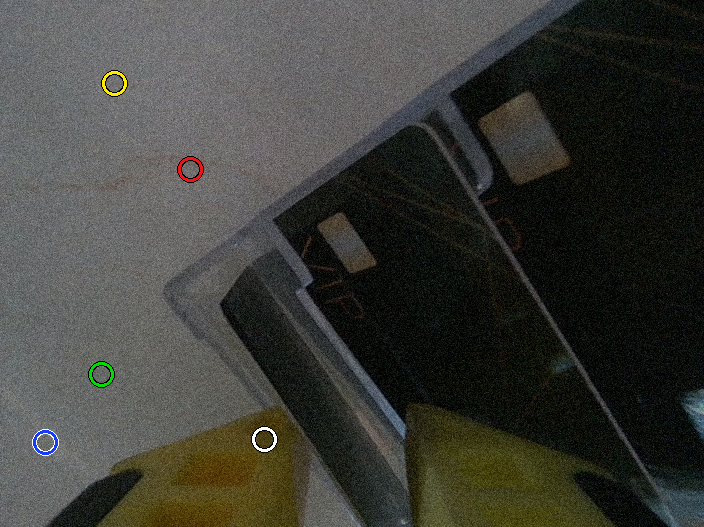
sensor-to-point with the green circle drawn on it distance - 12 cm
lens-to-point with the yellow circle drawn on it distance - 11 cm
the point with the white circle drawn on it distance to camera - 7 cm
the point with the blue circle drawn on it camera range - 12 cm
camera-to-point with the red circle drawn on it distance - 12 cm
